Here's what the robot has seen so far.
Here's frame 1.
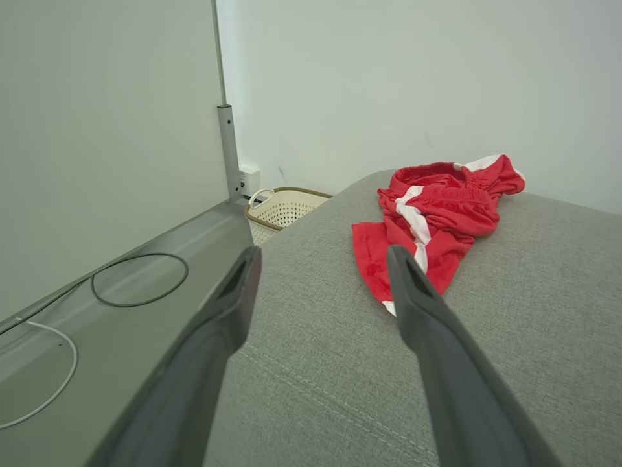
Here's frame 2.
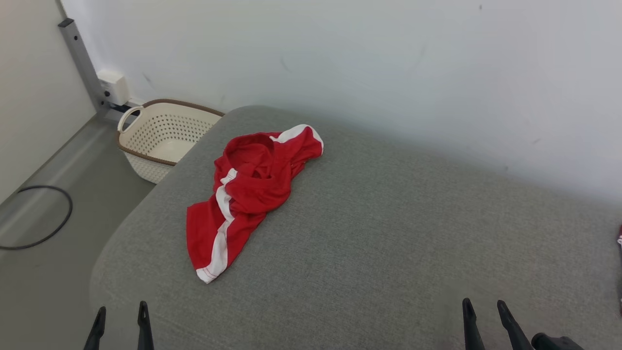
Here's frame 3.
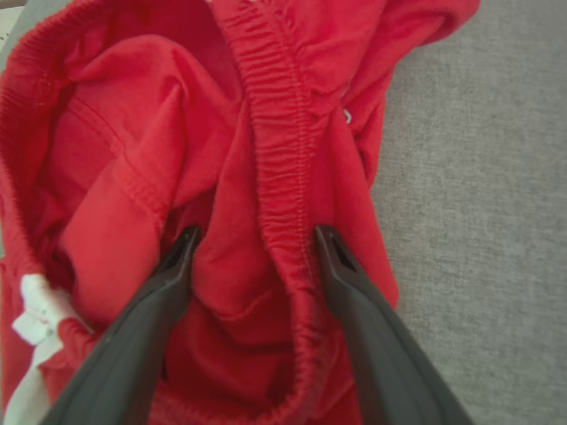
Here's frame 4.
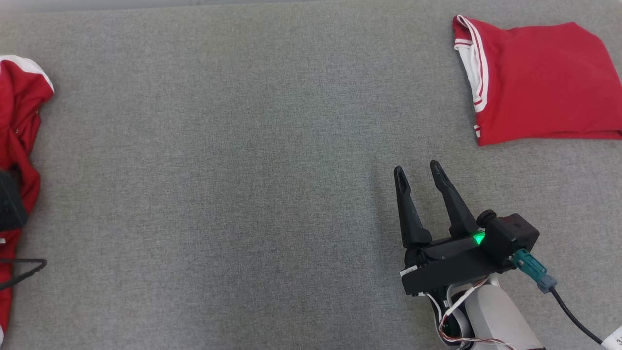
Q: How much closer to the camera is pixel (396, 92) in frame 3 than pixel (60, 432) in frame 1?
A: 36.4 centimetres
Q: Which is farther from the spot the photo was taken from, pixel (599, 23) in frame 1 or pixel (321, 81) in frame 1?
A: pixel (321, 81) in frame 1
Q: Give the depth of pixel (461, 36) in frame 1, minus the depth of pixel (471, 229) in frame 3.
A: 47.7 centimetres
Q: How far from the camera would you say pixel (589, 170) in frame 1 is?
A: about 55.0 centimetres
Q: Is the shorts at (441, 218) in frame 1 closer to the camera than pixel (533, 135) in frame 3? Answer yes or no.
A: no
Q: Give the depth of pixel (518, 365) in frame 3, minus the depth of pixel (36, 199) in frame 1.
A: -48.9 centimetres
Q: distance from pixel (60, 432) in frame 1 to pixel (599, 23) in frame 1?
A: about 109.3 centimetres
